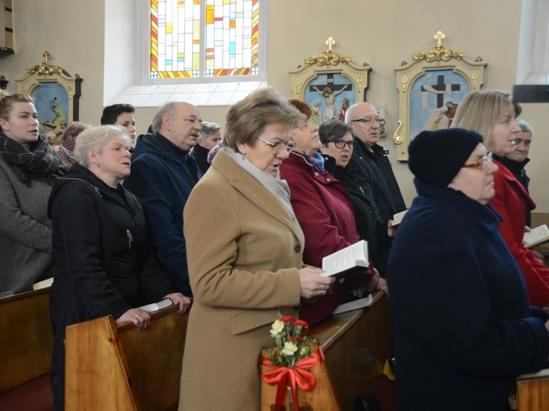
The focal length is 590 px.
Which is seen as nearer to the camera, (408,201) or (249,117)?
(249,117)

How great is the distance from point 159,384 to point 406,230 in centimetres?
131

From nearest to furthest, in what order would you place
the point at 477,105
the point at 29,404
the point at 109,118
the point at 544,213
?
the point at 477,105 < the point at 29,404 < the point at 109,118 < the point at 544,213

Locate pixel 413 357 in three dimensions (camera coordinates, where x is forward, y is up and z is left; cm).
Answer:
(194, -50, -46)

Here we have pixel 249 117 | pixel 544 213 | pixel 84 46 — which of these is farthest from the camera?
pixel 84 46

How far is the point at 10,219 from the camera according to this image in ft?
10.6

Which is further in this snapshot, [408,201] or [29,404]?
[408,201]

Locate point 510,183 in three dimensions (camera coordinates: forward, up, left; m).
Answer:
(2.54, 0.09, -1.01)

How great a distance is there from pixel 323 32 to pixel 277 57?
0.67 metres

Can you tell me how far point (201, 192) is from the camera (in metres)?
1.98

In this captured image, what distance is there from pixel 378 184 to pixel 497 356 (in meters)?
2.42

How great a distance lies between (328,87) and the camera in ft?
24.1

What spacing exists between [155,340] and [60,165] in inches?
58.7

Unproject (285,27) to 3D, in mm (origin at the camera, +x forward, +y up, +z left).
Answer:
(7579, 2271, -139)

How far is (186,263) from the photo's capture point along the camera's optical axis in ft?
9.84

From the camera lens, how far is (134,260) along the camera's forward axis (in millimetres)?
2827

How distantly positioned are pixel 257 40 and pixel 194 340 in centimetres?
708

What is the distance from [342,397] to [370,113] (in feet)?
7.60

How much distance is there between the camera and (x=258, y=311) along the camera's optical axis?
2.04 metres

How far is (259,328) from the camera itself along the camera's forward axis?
206 cm

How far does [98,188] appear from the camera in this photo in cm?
274

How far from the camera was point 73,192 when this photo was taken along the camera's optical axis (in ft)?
8.64
